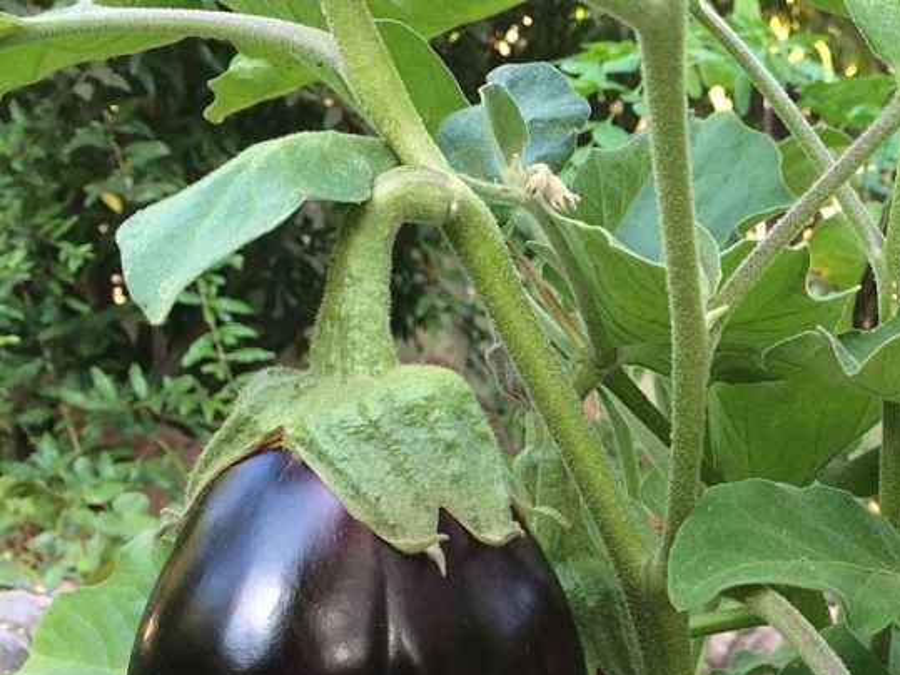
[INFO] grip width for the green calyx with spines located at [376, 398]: 8 centimeters
